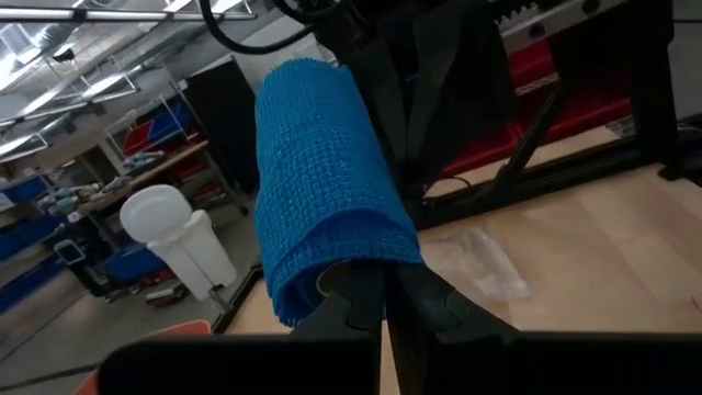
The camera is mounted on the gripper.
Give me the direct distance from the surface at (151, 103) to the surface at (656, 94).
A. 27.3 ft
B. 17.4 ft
B
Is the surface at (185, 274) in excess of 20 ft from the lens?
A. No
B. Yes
A
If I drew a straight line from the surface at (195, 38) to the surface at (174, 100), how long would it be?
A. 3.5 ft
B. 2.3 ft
A
